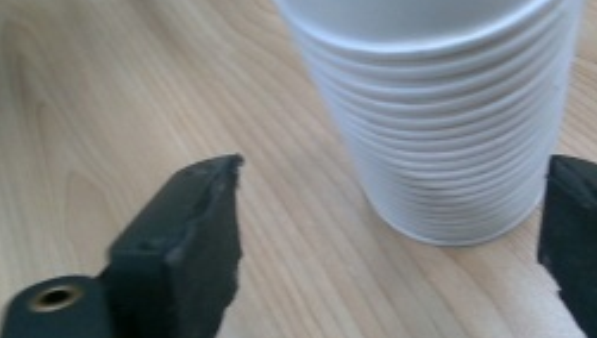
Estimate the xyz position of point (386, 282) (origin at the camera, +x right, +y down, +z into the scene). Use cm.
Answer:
(3.2, 4.1, 18.5)

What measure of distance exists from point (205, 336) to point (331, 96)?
6.9 cm

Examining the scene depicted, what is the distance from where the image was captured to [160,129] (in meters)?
0.256

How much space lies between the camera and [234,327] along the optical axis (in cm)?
19.6

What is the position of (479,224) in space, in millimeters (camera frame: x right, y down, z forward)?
(60, 18, 165)

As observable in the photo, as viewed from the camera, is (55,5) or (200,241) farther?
(55,5)

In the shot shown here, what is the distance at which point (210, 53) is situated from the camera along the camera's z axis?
0.272 m

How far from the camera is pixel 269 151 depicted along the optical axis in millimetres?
230

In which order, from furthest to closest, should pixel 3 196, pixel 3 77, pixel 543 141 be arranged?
pixel 3 77
pixel 3 196
pixel 543 141

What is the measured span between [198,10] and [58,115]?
9.3cm

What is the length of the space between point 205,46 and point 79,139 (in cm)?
7.9

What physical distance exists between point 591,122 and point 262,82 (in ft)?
0.477

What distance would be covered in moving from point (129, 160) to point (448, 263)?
15.6cm

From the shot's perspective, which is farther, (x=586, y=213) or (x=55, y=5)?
(x=55, y=5)

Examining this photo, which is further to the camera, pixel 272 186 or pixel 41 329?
pixel 272 186

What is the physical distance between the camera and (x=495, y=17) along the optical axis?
0.314 ft

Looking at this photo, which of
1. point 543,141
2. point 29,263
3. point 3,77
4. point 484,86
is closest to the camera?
point 484,86

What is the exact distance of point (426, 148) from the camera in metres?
0.128

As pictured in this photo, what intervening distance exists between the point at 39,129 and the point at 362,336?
0.205 m

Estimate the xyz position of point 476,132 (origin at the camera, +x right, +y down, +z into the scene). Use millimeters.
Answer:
(43, -9, 121)

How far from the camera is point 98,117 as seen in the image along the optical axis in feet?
0.899

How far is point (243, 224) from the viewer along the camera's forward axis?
8.50 inches

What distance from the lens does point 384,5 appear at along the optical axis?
0.312ft
